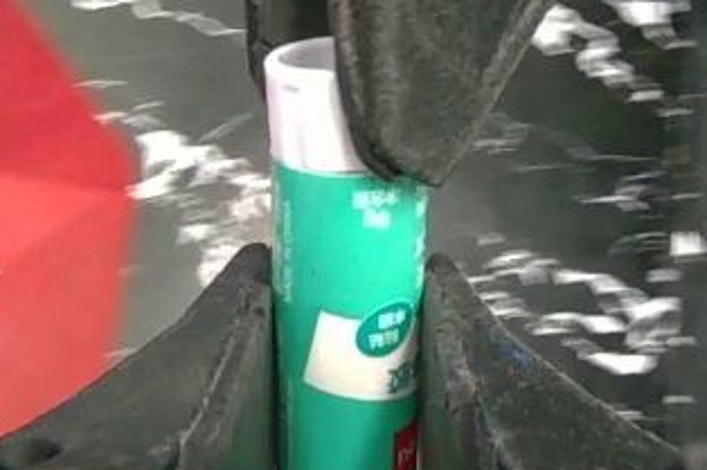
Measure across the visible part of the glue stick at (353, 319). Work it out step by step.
Real size ~ 1.7 cm
Opposite edges: (275, 322), (417, 318)
Size in the image = sqrt((417 - 275)**2 + (322 - 318)**2) = 142 px
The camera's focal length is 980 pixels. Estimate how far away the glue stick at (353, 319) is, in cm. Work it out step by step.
Depth = focal length * real size / size in the image = 980 * 1.7 / 142 = 11.7 cm
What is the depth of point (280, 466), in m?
0.128
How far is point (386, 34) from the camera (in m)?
0.102
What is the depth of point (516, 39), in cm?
11.4
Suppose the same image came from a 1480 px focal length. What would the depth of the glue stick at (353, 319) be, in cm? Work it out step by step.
Depth = focal length * real size / size in the image = 1480 * 1.7 / 142 = 17.7 cm
